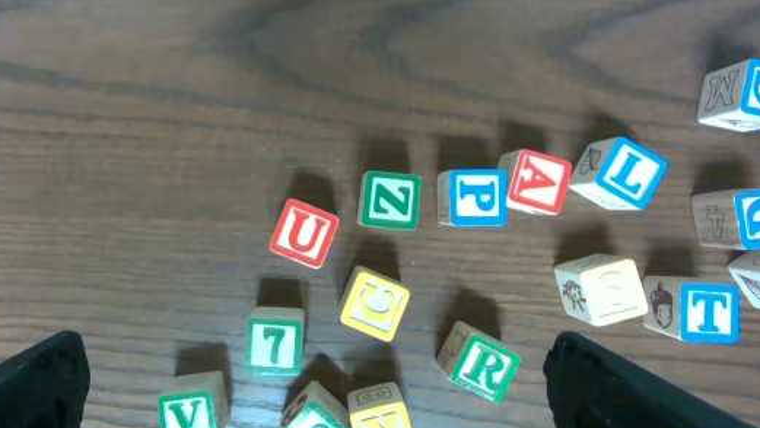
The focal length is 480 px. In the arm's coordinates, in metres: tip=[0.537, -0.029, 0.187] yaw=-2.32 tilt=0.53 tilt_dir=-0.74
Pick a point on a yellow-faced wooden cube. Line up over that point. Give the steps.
Yellow-faced wooden cube: pixel (375, 298)
Spot straight below the gripper: (312, 271)
Gap right in the image ≈ 0.034 m
Gap up in the image ≈ -0.011 m
Image right, in the arm's axes = (cos(yaw), sin(yaw)) = (cos(-2.32), sin(-2.32)) = (-0.681, -0.732)
Image up, in the arm's axes = (-sin(yaw), cos(yaw)) = (0.732, -0.681)
Move = gap right × image right + gap up × image up = 0.034 × (-0.681, -0.732) + (-0.011) × (0.732, -0.681) = (-0.031, -0.017) m
Goal = tip + move = (0.537, -0.029) + (-0.031, -0.017) = (0.506, -0.046) m
Distance to move = √((-0.031)² + (-0.017)²) = 0.035 m
Lined up to begin with (within 0.02 m)? 0.035 ≥ 0.02, so no
